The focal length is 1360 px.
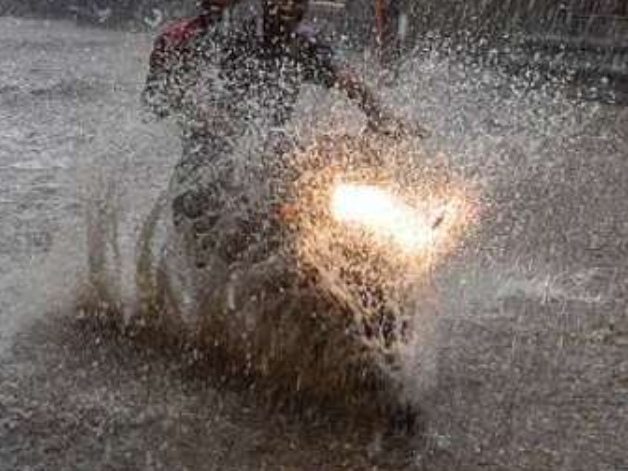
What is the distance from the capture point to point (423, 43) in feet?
54.6

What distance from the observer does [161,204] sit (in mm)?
5437

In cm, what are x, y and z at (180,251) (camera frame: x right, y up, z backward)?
(-52, -6, -532)

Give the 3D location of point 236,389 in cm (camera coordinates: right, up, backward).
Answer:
(-28, -56, -499)

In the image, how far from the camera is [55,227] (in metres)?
8.06

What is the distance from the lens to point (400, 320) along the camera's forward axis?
4.56m

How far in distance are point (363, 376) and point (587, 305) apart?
1843 mm

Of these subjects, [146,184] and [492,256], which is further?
[146,184]

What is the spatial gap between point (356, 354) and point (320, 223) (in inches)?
18.6

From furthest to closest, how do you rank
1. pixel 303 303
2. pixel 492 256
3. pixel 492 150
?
1. pixel 492 150
2. pixel 492 256
3. pixel 303 303

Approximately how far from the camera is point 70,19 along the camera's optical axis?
28.2 meters

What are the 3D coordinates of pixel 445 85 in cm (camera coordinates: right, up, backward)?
(149, 170, -1528)

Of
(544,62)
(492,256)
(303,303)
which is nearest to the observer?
(303,303)

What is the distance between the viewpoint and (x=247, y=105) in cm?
490

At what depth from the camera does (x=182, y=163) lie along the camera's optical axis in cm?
511

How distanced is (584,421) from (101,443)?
1640mm

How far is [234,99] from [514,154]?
6.05 metres

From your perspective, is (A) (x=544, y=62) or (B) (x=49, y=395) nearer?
(B) (x=49, y=395)

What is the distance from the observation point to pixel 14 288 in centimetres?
658

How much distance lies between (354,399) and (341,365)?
0.13 metres

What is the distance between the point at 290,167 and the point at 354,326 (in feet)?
2.03

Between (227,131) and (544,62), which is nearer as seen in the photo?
(227,131)

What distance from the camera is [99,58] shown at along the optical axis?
1945cm
